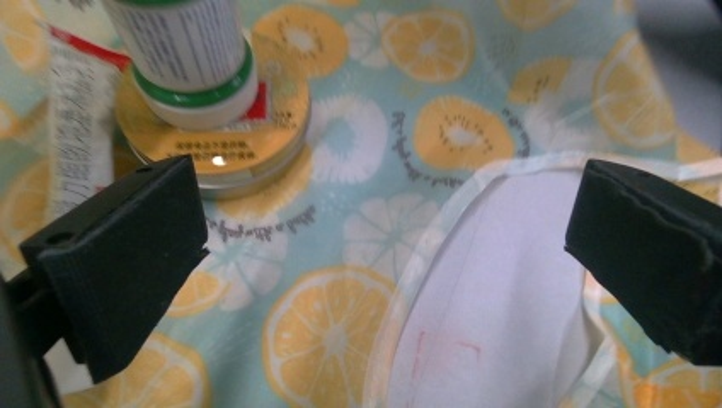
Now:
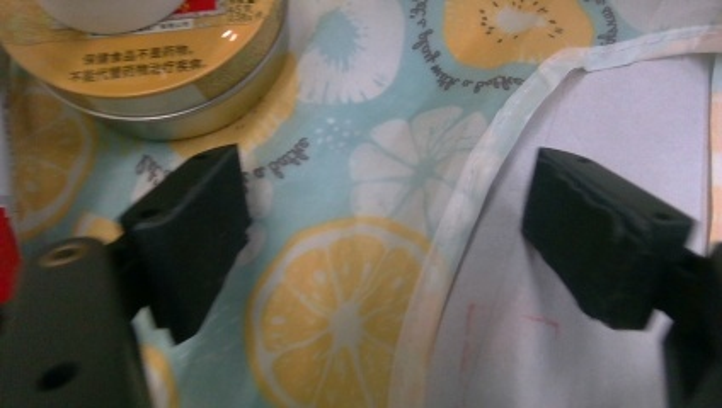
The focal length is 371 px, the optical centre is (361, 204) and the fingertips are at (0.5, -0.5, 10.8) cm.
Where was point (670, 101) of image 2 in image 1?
[562, 199]
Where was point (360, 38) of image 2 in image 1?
[356, 139]
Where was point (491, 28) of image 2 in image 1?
[446, 140]
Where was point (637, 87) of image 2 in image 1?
[541, 188]
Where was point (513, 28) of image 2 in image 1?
[460, 142]
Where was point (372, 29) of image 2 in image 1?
[364, 134]
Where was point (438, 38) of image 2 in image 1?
[410, 143]
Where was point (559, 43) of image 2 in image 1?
[489, 157]
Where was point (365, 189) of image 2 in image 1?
[354, 246]
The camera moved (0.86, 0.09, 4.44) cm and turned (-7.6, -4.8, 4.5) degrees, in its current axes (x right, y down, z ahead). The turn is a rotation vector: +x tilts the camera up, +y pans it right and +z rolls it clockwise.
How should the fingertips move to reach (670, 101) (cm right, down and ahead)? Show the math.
In image 1: (562, 199)
Lens distortion: small
Without the rotation = (562, 199) rotated by (7.6, 4.8, -4.5) degrees = (604, 130)
Parallax in x = 604 − 670 = -66 px
Pixels from centre = 604 − 361 = 243 px
Depth = (focal length × move right − pixels from centre × move ahead) ÷ parallax = (371 × 0.86 − 243 × 4.44) ÷ (-66) = (319.06 − 1078.92) ÷ (-66) = -759.86 ÷ (-66) = 11.5 cm
Right of the camera = (x − centre x) × depth ÷ focal length = (670 − 361) × 11.5 ÷ 371 = 9.6 cm
Down from the camera = (y − centre y) × depth ÷ focal length = (101 − 204) × 11.5 ÷ 371 = -3.2 cm
From the fingertips = (right, down, depth) − fingertips = (9.6, -3.2, 11.5) − (0.5, -0.5, 10.8) = (9.1, -2.7, 0.7) cm
Would the fingertips close on that exact spot? no
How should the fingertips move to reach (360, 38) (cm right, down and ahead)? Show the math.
In image 1: (356, 139)
Lens distortion: small
Without the rotation = (356, 139) rotated by (7.6, 4.8, -4.5) degrees = (380, 86)
Parallax in y = 86 − 38 = 48 px
Pixels from centre = 86 − 204 = -118 px
Depth = (focal length × move down − pixels from centre × move ahead) ÷ parallax = (371 × 0.09 − (-118) × 4.44) ÷ 48 = (33.39 − (-523.92)) ÷ 48 = 557.31 ÷ 48 = 11.6 cm
Right of the camera = (x − centre x) × depth ÷ focal length = (360 − 361) × 11.6 ÷ 371 = 0.0 cm
Down from the camera = (y − centre y) × depth ÷ focal length = (38 − 204) × 11.6 ÷ 371 = -5.2 cm
From the fingertips = (right, down, depth) − fingertips = (0.0, -5.2, 11.6) − (0.5, -0.5, 10.8) = (-0.5, -4.7, 0.8) cm
Would the fingertips close on that exact spot? no
